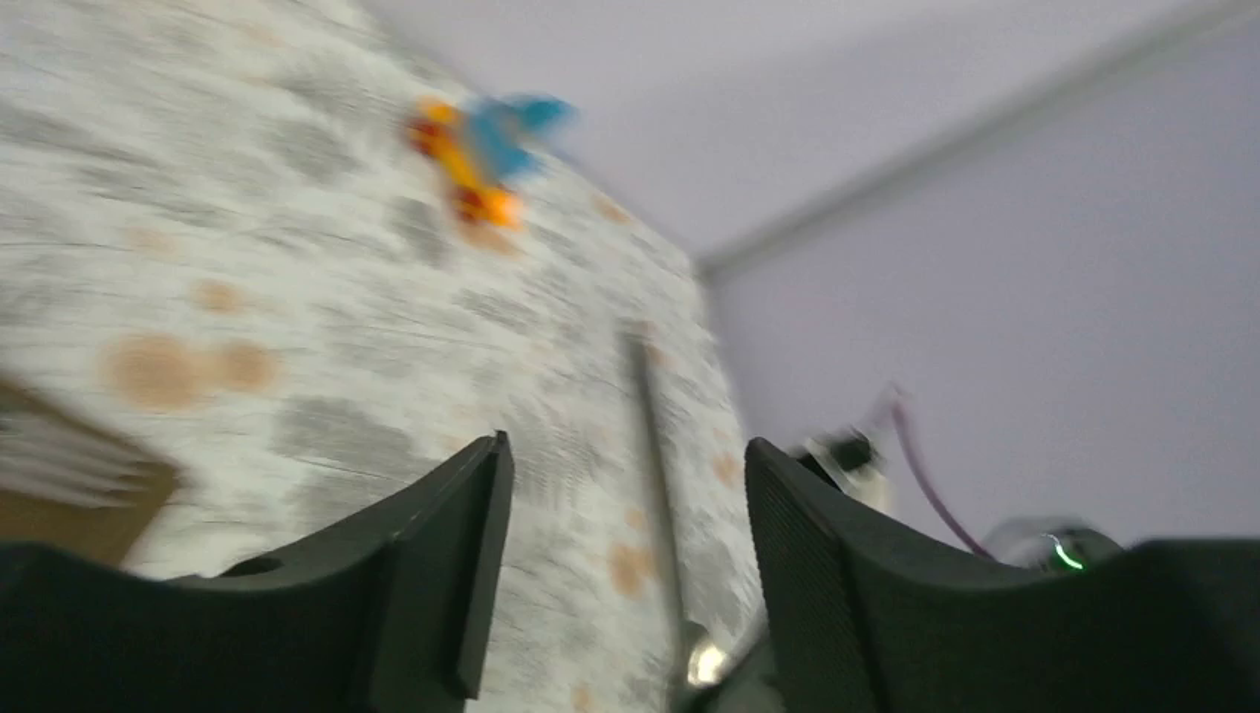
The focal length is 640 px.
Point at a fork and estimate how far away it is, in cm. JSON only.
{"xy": [63, 467], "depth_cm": 22.7}
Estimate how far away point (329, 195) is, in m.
0.419
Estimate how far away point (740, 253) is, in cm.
101.9
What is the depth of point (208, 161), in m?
0.352
